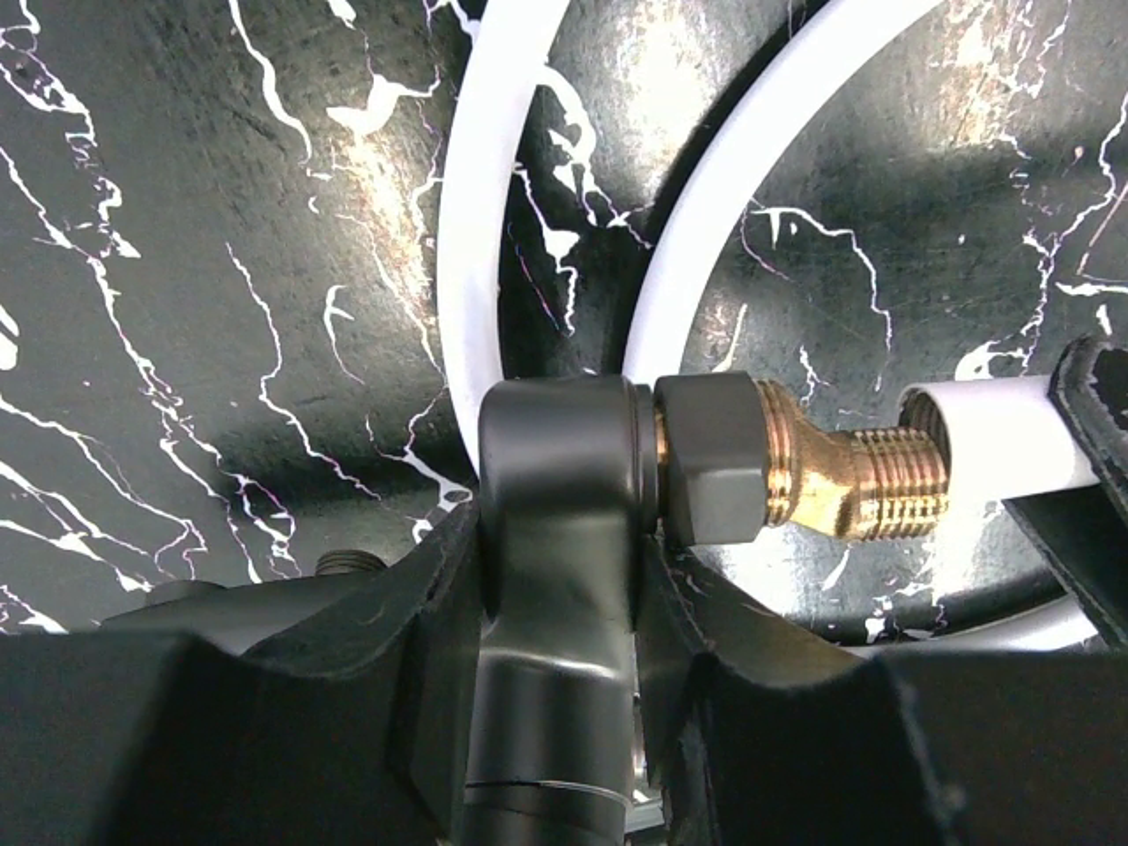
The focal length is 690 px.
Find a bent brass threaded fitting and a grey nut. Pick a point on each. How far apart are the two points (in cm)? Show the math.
Bent brass threaded fitting: at (871, 483), depth ~ 11.4 cm
Grey nut: at (714, 413), depth ~ 10.6 cm
Offset across the image ~ 3.0 cm
Depth offset = 11.4 - 10.6 = 0.8 cm
Total distance = sqrt(offset across the image**2 + depth offset**2) = sqrt(3.0**2 + 0.8**2) = 3.1 cm
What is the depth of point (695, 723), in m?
0.075
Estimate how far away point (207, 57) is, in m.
0.136
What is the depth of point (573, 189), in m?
0.157
